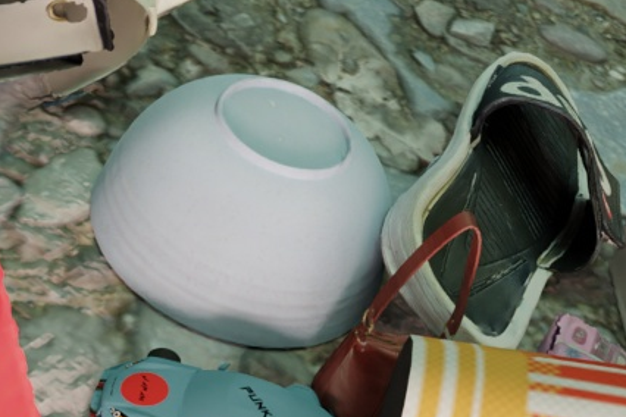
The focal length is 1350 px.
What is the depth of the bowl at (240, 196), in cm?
64.3
